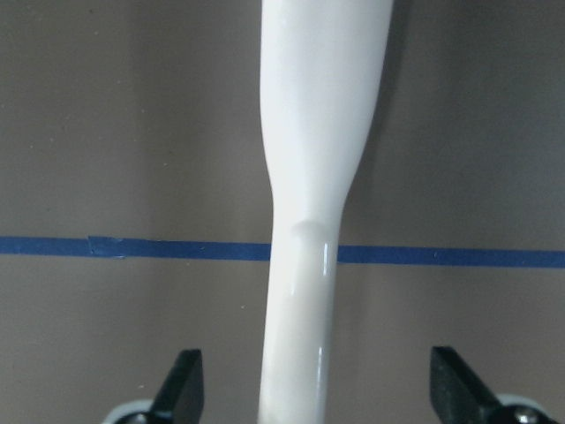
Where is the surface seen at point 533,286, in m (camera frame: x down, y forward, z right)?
(0.041, 0.215, 0.130)

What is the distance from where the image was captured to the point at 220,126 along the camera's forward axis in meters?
0.180

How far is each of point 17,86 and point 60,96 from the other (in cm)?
1.8

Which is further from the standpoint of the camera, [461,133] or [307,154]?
[461,133]

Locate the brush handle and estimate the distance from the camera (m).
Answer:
(310,265), 0.137 m

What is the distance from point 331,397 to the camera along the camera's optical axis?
0.237 meters

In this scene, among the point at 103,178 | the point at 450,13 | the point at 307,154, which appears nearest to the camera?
the point at 307,154

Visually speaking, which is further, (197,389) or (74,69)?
(74,69)

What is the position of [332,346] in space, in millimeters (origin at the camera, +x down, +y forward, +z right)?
(75, 224, 24)

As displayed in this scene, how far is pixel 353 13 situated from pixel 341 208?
0.061m

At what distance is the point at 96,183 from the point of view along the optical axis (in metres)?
0.188

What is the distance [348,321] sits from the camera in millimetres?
219

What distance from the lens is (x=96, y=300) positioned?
0.689ft

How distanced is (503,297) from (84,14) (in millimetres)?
239

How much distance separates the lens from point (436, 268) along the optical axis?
20.9cm

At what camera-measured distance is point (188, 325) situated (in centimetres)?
21.7

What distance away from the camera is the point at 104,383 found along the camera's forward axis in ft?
0.753
